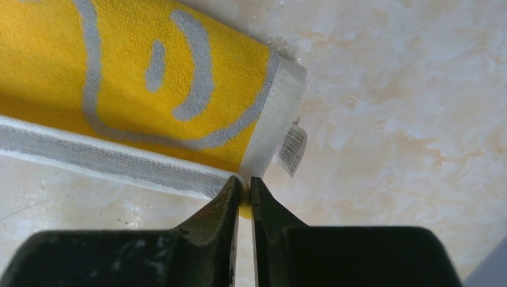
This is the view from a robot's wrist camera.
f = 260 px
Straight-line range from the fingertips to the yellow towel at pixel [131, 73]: nine centimetres.
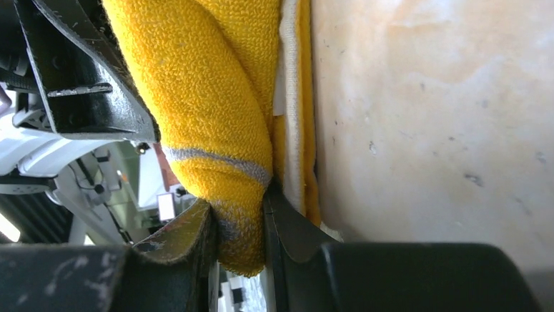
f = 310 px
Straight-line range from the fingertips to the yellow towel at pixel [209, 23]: eight centimetres.
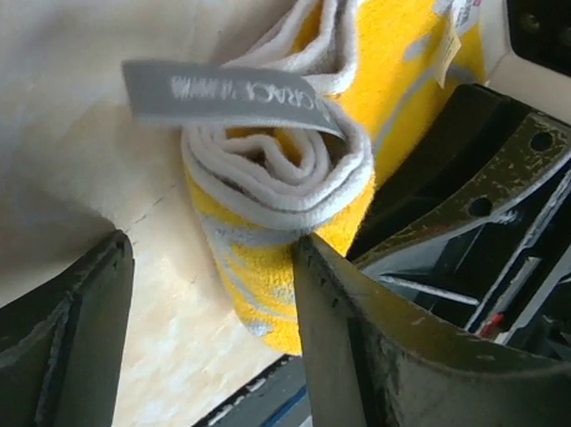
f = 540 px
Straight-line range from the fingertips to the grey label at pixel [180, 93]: six centimetres.
